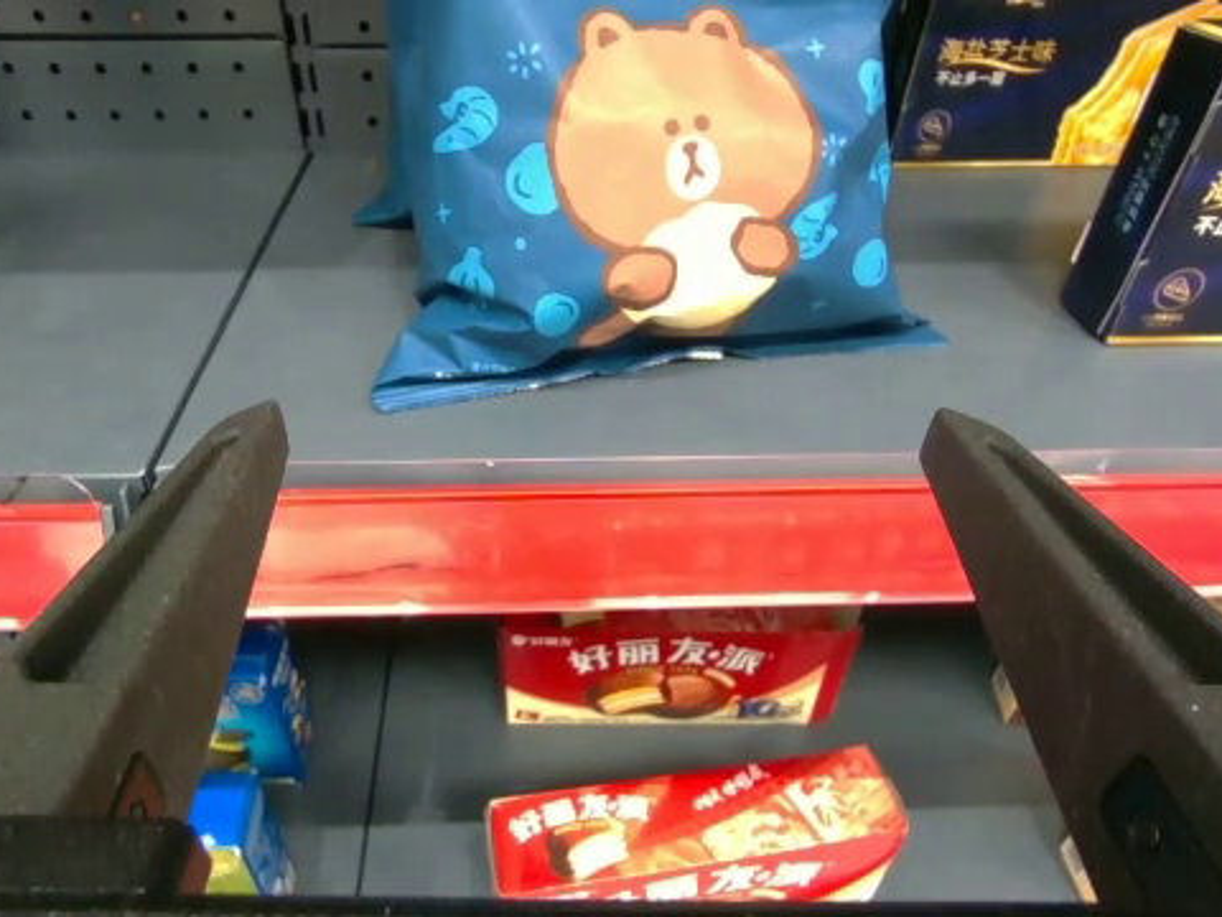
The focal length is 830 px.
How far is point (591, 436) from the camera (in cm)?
26.2
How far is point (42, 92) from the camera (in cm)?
45.9
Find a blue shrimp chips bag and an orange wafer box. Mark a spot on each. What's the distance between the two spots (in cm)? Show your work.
Blue shrimp chips bag: at (642, 166), depth ≈ 24.9 cm
Orange wafer box: at (777, 829), depth ≈ 48.0 cm
Gap across the image ≈ 32.1 cm
Depth gap = 48.0 - 24.9 = 23.1 cm
Total distance = √(gap across the image² + depth gap²) = √(32.1² + 23.1²) = 39.5 cm
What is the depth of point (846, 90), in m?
0.259
